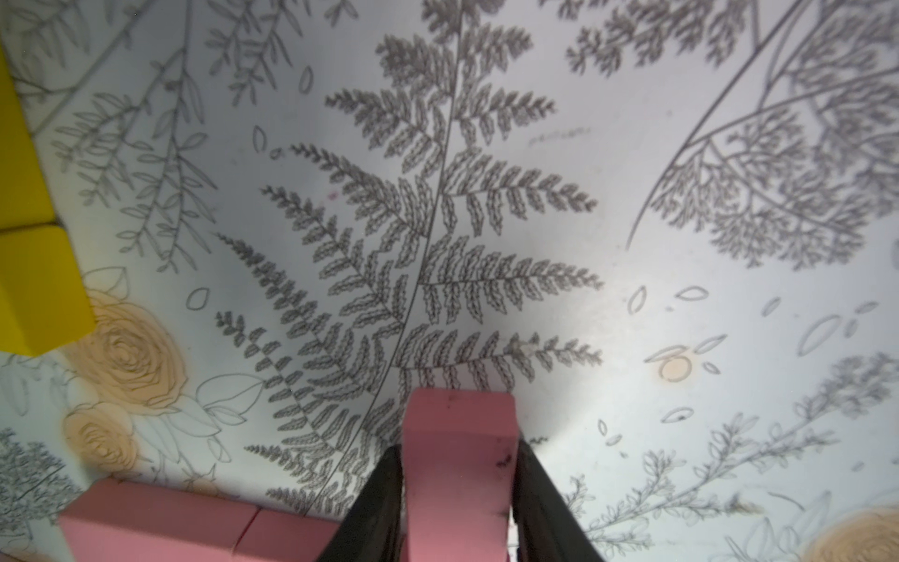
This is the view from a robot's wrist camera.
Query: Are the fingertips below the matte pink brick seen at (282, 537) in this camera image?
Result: no
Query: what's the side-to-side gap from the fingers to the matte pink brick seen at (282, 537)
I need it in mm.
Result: left 58mm
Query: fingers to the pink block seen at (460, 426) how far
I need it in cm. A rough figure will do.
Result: 3cm
